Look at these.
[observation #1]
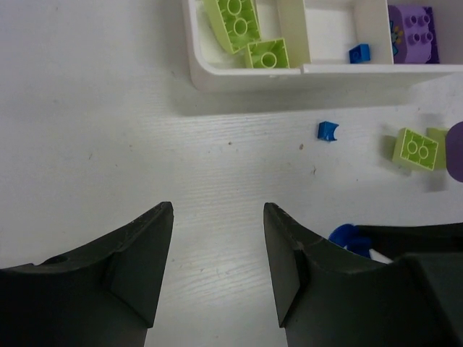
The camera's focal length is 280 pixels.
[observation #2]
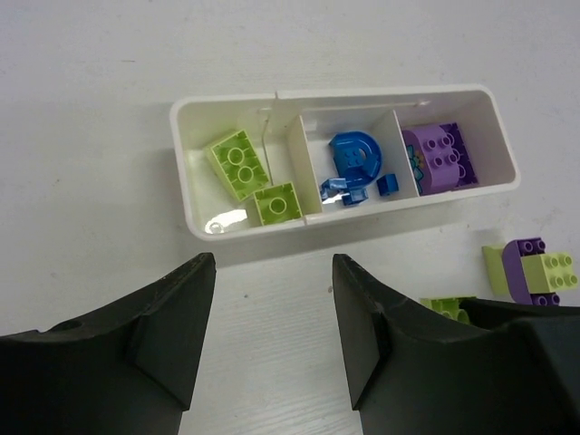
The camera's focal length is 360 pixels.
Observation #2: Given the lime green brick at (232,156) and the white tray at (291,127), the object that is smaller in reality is the lime green brick.
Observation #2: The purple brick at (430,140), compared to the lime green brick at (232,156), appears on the right side in the image.
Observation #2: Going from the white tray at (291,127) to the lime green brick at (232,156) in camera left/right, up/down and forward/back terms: 4.6cm to the left, 2.6cm down and 1.4cm back.
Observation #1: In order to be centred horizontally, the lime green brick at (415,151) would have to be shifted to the left.
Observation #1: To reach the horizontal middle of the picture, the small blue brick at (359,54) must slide left.
